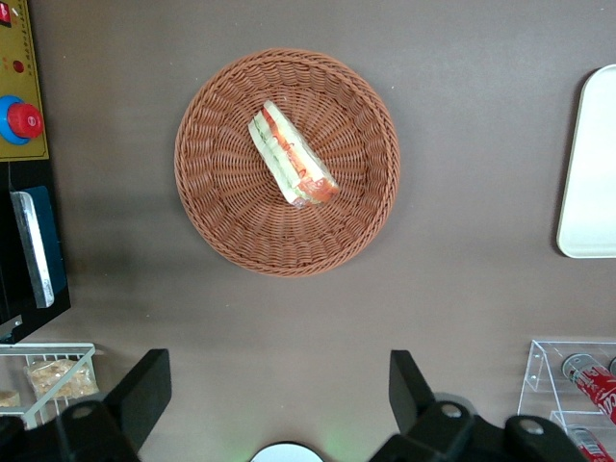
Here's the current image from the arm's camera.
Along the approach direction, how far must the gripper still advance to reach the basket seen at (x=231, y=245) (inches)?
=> 14.5 in
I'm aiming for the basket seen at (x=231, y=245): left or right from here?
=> left
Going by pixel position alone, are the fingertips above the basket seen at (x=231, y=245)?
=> no
